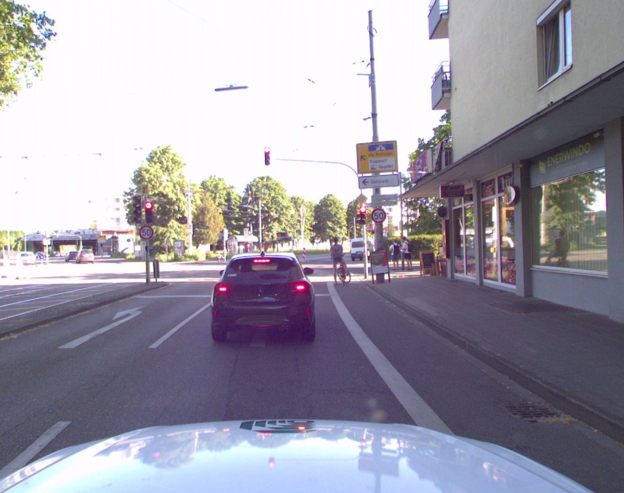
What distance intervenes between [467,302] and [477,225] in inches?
171

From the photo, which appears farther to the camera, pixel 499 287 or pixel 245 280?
pixel 499 287

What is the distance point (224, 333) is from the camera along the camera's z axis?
23.4 ft

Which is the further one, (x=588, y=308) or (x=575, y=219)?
(x=575, y=219)

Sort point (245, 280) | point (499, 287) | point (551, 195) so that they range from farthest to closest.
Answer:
point (499, 287) → point (551, 195) → point (245, 280)

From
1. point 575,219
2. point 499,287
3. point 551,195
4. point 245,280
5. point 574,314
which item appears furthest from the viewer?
point 499,287

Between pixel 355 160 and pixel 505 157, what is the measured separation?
25.1 ft

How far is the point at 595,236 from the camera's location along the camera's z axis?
958 centimetres

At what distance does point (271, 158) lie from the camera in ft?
68.7

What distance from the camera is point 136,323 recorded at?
9017 millimetres

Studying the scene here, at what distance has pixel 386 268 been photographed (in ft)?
96.4

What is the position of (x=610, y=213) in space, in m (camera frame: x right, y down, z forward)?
(4.75, -0.53, 7.82)

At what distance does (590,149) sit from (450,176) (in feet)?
16.7

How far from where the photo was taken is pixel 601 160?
8.22 metres

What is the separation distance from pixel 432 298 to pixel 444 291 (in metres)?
1.42

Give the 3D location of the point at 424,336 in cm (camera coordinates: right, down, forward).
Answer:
(182, 147, 772)

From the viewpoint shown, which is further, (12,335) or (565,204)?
(565,204)

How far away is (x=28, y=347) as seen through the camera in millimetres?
6763

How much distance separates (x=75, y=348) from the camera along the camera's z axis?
6682 millimetres

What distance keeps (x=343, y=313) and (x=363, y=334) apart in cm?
238

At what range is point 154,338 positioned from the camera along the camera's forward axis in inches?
293

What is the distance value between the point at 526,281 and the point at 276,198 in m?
65.1

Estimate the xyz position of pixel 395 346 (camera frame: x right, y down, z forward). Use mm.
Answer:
(1218, 1484, 6972)
